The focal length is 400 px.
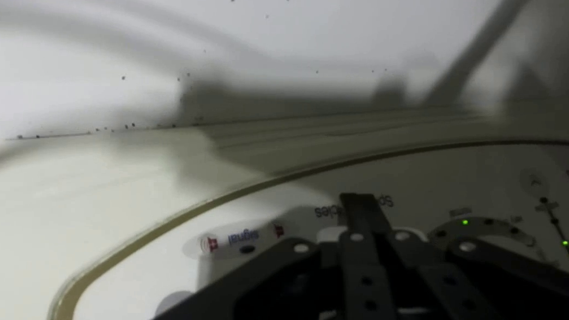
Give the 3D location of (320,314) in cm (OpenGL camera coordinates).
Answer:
(1.1, -4.9, -12.5)

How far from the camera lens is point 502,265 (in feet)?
0.36

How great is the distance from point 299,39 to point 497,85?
141 mm

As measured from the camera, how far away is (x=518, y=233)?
0.686 ft

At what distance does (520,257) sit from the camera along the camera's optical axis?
0.11 meters

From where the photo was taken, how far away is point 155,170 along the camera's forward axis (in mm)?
168

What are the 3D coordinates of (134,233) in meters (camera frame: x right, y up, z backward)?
(-0.059, -0.029, -0.156)

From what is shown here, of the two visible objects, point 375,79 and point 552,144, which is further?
point 552,144

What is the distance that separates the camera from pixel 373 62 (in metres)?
0.20

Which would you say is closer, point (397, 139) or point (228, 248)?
point (228, 248)

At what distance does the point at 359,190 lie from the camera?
0.629ft

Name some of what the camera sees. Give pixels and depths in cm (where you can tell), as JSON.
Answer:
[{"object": "display", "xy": [426, 180], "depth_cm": 20.8}, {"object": "signal button", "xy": [243, 237], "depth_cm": 16.5}, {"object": "pale button", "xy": [331, 234]}]

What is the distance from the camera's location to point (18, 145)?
155 millimetres

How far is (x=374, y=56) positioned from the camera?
0.20 meters

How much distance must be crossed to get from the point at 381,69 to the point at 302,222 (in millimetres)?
88

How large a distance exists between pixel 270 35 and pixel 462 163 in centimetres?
12.9

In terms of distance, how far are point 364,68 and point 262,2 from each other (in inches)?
2.55
